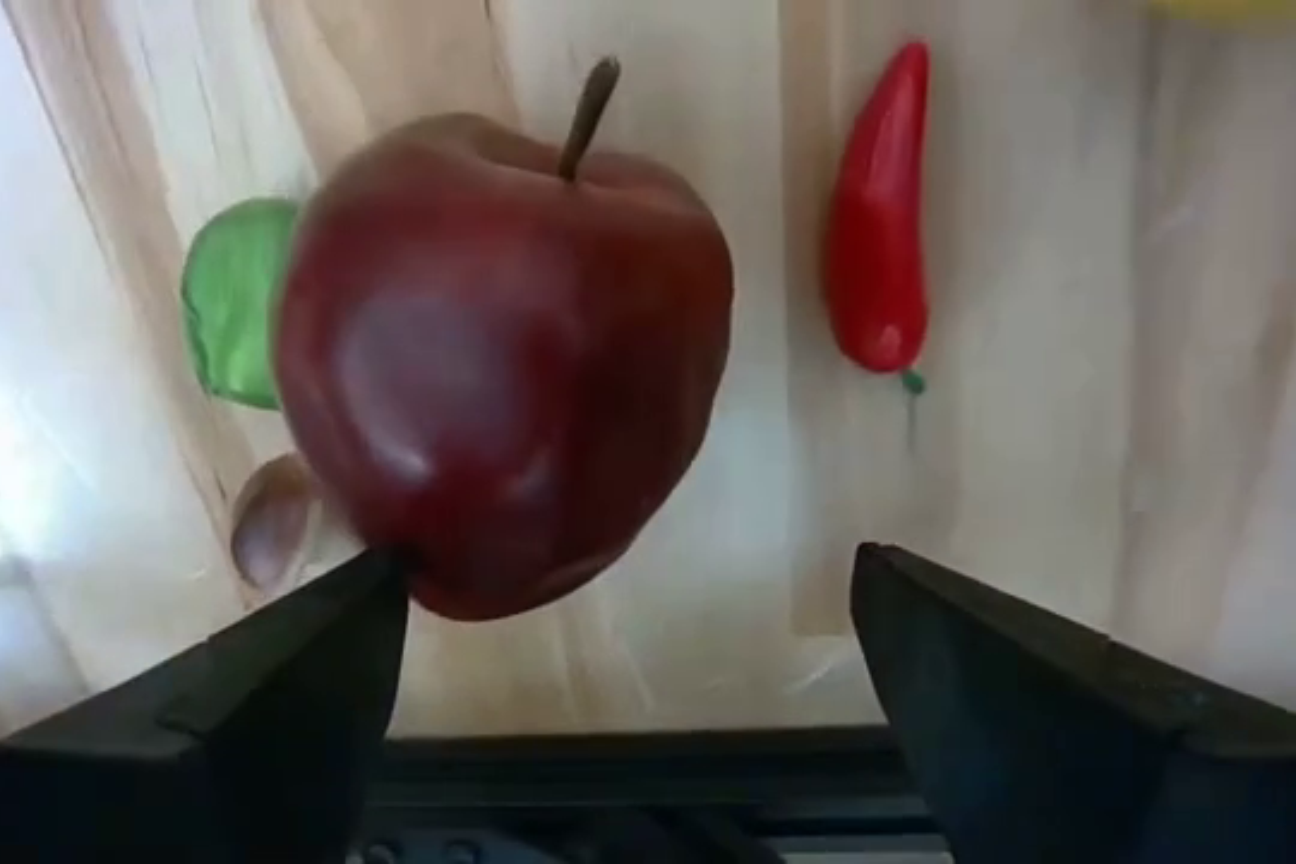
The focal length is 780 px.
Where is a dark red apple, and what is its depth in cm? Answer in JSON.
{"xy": [498, 361], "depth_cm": 9.0}
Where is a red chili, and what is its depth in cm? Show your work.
Location: (879, 217)
Edge pixels: (874, 372), (876, 80)
Apparent size = √((876 - 874)² + (372 - 80)²) = 292 px
Physical size ≈ 4.8 cm
Depth = focal length × physical size / apparent size = 780 × 4.8 / 292 = 12.8 cm
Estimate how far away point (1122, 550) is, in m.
0.16
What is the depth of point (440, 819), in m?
0.19
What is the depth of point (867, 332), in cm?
13.3
